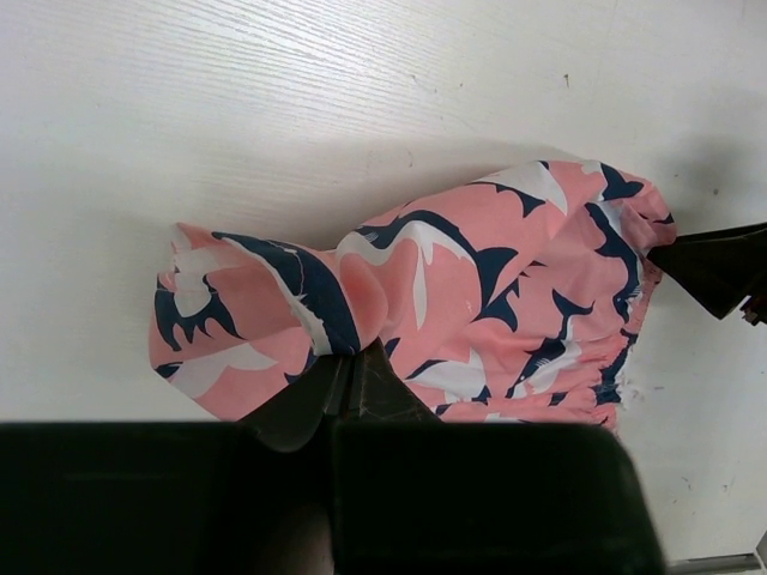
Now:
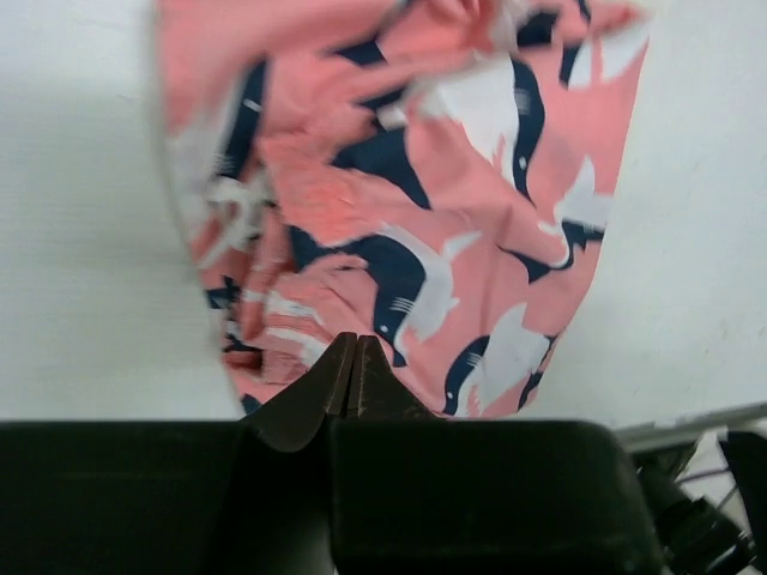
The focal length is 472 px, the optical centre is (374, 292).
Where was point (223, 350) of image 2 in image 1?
hidden
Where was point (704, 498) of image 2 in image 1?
out of view
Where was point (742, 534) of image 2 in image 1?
out of view
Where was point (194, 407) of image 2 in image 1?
hidden
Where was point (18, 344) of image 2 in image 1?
hidden
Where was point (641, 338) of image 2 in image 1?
hidden
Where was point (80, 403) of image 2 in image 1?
hidden
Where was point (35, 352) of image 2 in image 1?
hidden
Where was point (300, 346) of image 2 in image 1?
hidden
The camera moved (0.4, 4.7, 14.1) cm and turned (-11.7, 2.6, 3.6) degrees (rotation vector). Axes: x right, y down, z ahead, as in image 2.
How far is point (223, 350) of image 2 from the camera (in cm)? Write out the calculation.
In image 1: hidden, so can't triangulate
Depth ≈ 29.5 cm
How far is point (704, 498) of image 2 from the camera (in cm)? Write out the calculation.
In image 1: out of view, so can't triangulate
Depth ≈ 52.5 cm
